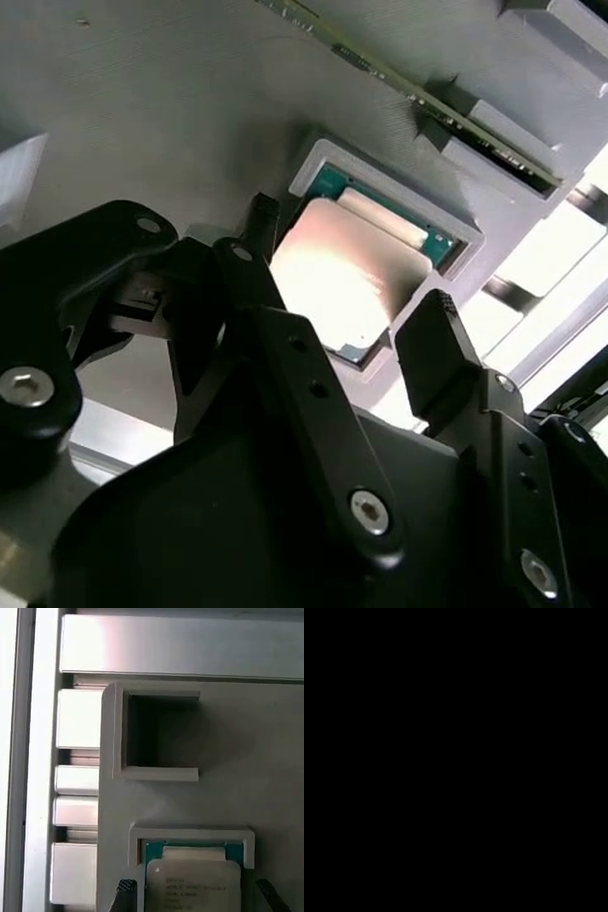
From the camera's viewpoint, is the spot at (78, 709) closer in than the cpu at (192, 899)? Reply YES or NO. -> NO
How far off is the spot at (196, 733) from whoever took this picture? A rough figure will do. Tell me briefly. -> Depth: 17 cm.
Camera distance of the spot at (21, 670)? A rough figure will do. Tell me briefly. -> 18 cm, roughly.
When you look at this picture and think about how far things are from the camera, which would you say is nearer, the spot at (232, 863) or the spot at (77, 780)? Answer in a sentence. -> The spot at (232, 863) sits closer.
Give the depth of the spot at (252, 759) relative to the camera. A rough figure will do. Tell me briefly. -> 16 cm, roughly.
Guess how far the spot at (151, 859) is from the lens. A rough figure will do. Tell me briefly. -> Roughly 16 cm.
